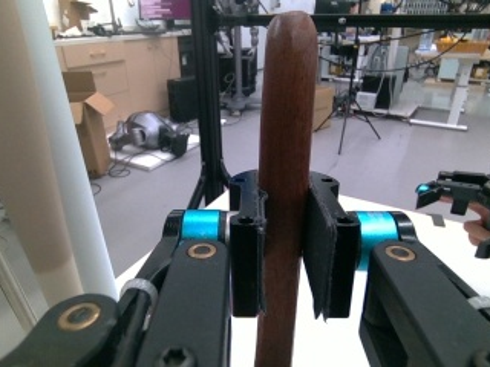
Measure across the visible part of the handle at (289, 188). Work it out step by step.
Actual span ≈ 1.3 cm
Opposite edges: (261, 187), (306, 190)
Span in pixels = √((306 − 261)² + (190 − 187)²) = 45 px
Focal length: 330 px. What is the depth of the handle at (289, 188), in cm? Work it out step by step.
Distance = focal length × actual span ÷ span in pixels = 330 × 1.3 ÷ 45 = 9.5 cm
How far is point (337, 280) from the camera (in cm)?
8.1
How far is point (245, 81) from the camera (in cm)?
426.5
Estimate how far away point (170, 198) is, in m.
2.02
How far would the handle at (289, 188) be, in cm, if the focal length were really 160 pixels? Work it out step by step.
Distance = focal length × actual span ÷ span in pixels = 160 × 1.3 ÷ 45 = 4.6 cm
